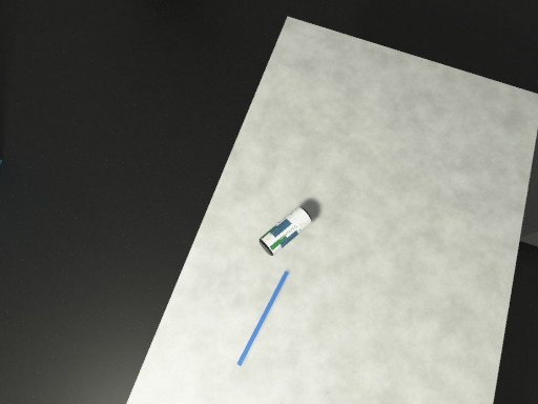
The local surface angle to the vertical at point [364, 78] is 90 degrees.
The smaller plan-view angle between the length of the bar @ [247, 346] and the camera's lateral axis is 62 degrees.
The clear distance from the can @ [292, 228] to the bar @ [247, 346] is 4.7 cm.
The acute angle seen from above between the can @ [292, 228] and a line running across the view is 41 degrees.
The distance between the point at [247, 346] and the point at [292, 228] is 29.1 cm.
